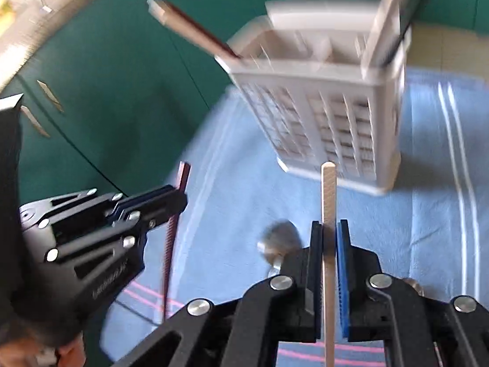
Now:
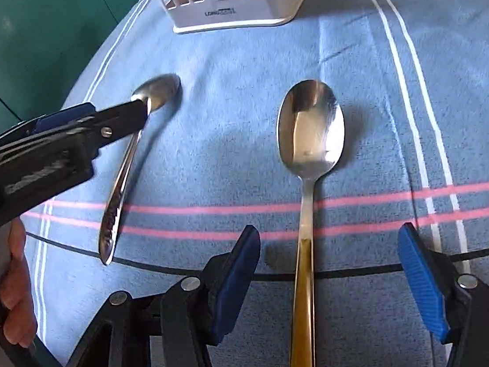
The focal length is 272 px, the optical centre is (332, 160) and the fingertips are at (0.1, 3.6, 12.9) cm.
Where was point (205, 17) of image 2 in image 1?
[314, 169]
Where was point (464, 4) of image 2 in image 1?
out of view
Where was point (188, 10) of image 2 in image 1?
[298, 159]
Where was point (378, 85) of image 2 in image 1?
[448, 270]
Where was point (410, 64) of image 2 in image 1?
[472, 251]
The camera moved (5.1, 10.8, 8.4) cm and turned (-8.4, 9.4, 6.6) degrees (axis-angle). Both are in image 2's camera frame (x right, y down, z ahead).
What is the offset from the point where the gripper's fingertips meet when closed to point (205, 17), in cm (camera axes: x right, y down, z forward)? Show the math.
Same point in image 1: (314, 169)
Lens distortion: too large to triangulate
Depth by eye ≈ 21.0 cm
Right of the camera ≈ -12.0 cm
Down from the camera ≈ -13.5 cm
From the fingertips = (right, down, depth) - fingertips = (-12.0, -13.5, 21.0) - (0.1, 3.6, 12.9) = (-12.1, -17.1, 8.1) cm
Would the fingertips close on that exact spot? no
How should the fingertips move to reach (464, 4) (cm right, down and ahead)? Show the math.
Same point in image 1: out of view, so can't triangulate
Depth by eye ≈ 20.8 cm
Right of the camera ≈ 12.7 cm
Down from the camera ≈ -15.1 cm
From the fingertips = (right, down, depth) - fingertips = (12.7, -15.1, 20.8) - (0.1, 3.6, 12.9) = (12.6, -18.7, 7.9) cm
Would the fingertips close on that exact spot? no
